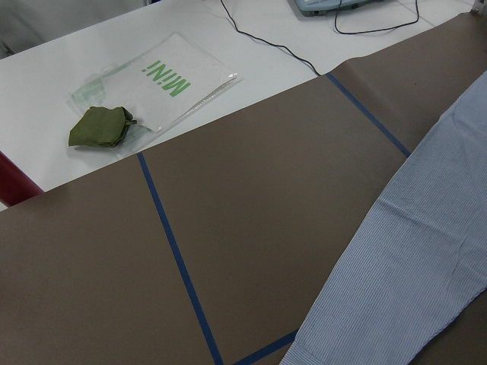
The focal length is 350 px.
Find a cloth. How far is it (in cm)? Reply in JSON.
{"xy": [102, 127], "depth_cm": 78.9}
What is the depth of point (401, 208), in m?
0.526
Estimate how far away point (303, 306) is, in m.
0.466
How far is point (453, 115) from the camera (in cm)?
60.9
